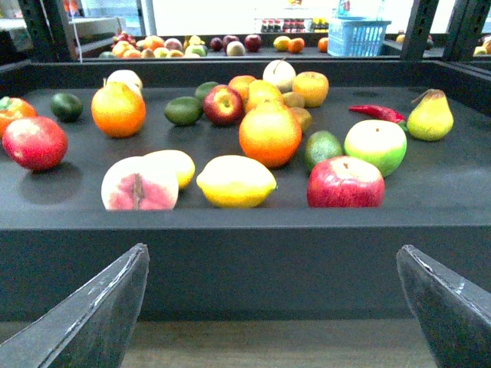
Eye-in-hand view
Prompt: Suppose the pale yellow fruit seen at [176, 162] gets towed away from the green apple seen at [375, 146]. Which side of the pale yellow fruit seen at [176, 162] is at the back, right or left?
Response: Right

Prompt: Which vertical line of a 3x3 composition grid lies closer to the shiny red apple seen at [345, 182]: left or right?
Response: Right

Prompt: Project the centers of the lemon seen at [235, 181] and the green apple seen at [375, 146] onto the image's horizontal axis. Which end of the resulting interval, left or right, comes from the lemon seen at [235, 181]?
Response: Left

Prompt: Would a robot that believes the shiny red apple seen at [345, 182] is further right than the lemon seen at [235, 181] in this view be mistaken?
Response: No

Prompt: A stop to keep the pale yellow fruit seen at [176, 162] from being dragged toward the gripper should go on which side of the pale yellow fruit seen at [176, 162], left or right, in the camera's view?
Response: Right

